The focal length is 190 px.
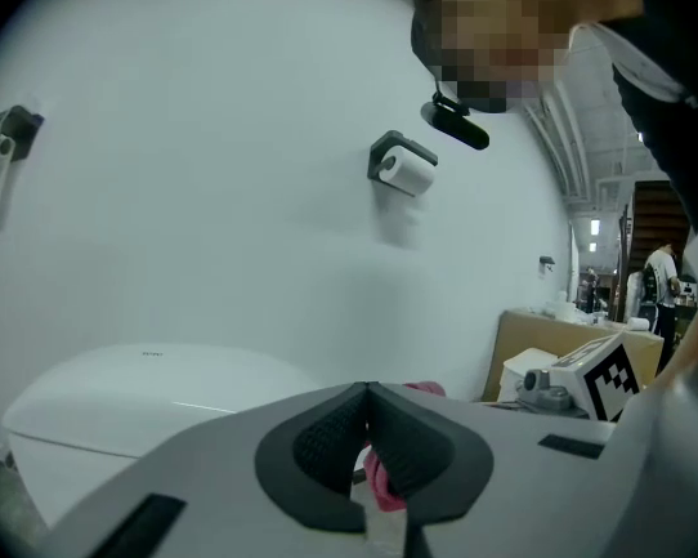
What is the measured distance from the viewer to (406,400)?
8.3 centimetres

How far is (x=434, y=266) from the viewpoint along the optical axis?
0.592 meters

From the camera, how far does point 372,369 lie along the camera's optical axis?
0.505m

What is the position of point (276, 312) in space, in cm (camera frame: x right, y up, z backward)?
(-15.3, -6.9, -39.5)

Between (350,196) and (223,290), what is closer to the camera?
(223,290)

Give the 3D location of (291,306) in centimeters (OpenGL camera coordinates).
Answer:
(-12.3, -5.7, -40.8)

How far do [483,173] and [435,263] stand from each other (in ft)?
1.904

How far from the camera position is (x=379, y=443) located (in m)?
0.085

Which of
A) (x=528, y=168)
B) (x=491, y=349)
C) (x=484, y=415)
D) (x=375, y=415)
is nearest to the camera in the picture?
(x=484, y=415)

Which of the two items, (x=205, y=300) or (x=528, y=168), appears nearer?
(x=205, y=300)

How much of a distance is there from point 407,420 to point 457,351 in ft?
2.530

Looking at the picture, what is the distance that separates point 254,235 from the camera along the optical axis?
37.1 centimetres

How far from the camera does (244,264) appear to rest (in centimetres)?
36.4

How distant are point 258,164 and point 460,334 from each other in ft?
2.772

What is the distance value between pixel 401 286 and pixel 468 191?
1.711ft

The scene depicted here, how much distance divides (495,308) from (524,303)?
530 millimetres

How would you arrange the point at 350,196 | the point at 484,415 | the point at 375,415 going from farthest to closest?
the point at 350,196
the point at 375,415
the point at 484,415

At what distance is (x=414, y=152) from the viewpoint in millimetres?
426

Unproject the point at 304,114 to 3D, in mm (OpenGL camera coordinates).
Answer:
(-113, 402, -393)

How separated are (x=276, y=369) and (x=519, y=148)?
1977 mm

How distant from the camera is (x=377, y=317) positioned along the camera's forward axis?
0.505 metres

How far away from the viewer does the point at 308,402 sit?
8.3 centimetres

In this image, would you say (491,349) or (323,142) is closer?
(323,142)
